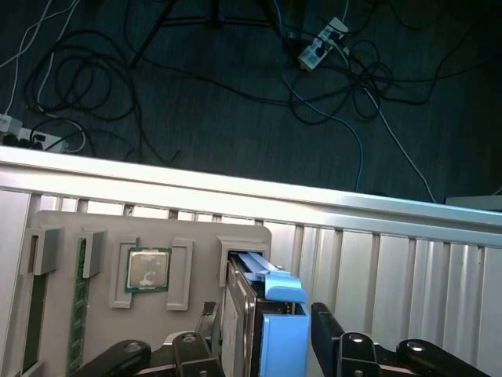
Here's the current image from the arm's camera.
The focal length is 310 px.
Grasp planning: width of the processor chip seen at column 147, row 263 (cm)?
Around 3.3 cm.

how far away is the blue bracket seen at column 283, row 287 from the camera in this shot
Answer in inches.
Around 5.3 in.

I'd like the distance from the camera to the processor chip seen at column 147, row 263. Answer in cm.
Around 26.2 cm.

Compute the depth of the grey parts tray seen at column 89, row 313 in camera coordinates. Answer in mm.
Around 261 mm.

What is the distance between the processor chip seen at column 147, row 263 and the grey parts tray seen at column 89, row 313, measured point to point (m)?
Around 0.065 m.

